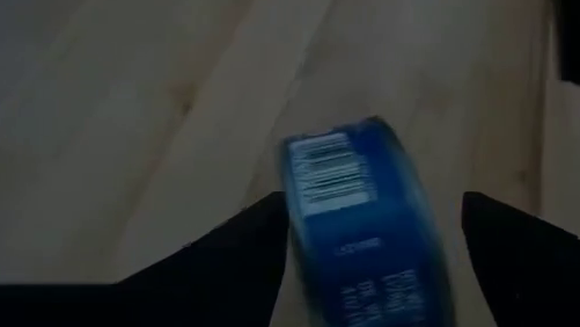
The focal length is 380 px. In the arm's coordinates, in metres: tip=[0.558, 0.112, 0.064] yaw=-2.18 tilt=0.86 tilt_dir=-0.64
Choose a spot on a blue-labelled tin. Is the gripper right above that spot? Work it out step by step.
Blue-labelled tin: pixel (371, 261)
Spot straight below the gripper: (378, 207)
Error right in the image ≈ -0.004 m
Error up in the image ≈ -0.019 m
Image right, in the arm's axes = (cos(yaw), sin(yaw)) = (cos(-2.18), sin(-2.18)) = (-0.572, -0.820)
Image up, in the arm's axes = (-sin(yaw), cos(yaw)) = (0.820, -0.572)
Move = error right * image right + error up * image up = -0.004 * (-0.572, -0.820) + (-0.019) * (0.820, -0.572) = (-0.013, 0.014) m
Goal = tip + move = (0.558, 0.112) + (-0.013, 0.014) = (0.545, 0.126) m
Distance to move = sqrt((-0.013)^2 + 0.014^2) = 0.019 m
Lined up (within 0.02 m)? 0.019 < 0.02, so yes
